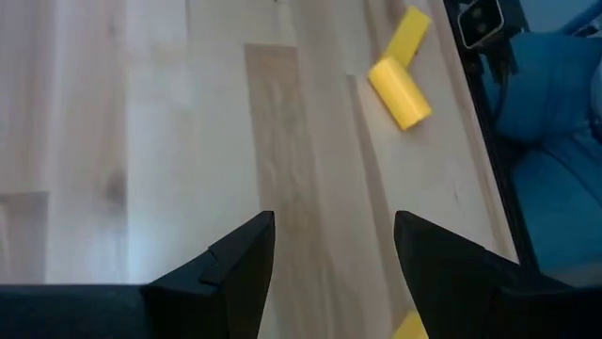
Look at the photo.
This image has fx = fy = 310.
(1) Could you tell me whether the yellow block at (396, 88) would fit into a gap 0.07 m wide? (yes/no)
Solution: yes
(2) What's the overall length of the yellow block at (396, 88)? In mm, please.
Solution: 60
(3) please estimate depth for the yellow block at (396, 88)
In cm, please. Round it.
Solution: 26
